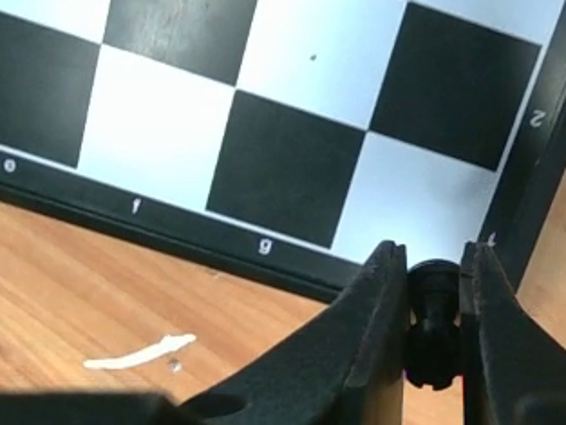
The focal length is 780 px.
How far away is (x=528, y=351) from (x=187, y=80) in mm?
119

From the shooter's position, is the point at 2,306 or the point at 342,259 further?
the point at 2,306

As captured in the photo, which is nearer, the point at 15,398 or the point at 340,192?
the point at 15,398

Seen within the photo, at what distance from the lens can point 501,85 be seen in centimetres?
16.9

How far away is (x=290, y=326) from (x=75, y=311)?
0.196 ft

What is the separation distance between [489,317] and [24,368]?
6.99 inches

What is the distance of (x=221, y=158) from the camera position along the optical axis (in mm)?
191

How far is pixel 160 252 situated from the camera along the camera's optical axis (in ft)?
0.73

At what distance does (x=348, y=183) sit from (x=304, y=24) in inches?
1.50

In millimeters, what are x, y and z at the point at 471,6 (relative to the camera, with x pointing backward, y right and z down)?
(-164, 41, -45)

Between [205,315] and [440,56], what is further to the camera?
[205,315]

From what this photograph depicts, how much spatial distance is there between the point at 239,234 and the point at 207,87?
3.6cm

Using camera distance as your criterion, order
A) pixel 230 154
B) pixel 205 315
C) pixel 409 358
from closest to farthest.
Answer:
pixel 409 358 < pixel 230 154 < pixel 205 315

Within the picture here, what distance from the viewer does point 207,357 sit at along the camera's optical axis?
0.23 metres

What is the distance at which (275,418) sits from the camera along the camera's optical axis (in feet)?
0.24

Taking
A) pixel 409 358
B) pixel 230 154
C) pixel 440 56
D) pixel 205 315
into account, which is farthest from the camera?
pixel 205 315

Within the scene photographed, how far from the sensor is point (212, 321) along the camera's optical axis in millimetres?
227

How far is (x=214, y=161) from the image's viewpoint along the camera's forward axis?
0.19 m

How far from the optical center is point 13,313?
0.789 feet

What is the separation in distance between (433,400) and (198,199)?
0.09 m

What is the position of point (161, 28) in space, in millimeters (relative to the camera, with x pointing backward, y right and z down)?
(-183, -26, -42)

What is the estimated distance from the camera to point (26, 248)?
0.762ft

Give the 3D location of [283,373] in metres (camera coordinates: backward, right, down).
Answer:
(-0.089, 0.001, 0.018)
